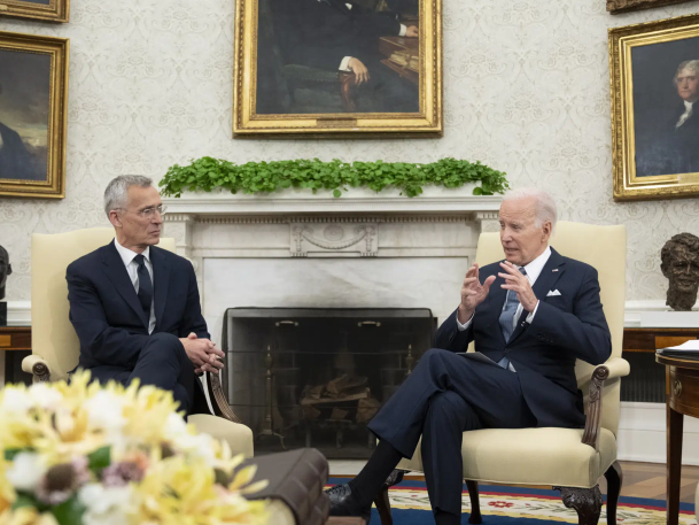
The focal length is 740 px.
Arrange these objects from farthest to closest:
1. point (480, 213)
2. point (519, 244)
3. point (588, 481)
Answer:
point (480, 213)
point (519, 244)
point (588, 481)

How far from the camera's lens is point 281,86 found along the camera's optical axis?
5561 millimetres

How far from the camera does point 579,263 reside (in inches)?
124

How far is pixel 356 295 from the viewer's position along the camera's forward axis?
204 inches

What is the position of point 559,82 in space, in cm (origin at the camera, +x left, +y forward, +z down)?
(-154, 543, -132)

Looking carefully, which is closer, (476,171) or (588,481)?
(588,481)

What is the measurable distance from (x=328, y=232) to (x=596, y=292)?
7.90 feet

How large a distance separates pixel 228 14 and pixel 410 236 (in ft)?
7.37

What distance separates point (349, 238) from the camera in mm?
5125

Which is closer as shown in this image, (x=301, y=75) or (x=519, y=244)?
(x=519, y=244)

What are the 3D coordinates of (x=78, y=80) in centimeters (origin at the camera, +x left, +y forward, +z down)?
(206, 559, -138)

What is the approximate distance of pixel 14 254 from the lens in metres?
5.42

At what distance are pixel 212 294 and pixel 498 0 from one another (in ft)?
9.97

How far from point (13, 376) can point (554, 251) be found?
3.99 metres

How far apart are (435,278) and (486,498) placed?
5.43ft

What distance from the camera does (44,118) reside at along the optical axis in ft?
17.9

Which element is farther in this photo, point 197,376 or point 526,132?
point 526,132

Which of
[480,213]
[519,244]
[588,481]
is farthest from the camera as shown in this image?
[480,213]

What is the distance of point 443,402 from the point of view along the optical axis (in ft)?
8.87

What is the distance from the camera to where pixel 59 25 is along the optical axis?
18.3 feet

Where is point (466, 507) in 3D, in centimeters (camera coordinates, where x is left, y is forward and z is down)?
(-60, 380, 126)

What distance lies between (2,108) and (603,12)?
4.45 metres

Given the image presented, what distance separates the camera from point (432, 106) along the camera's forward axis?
5437mm
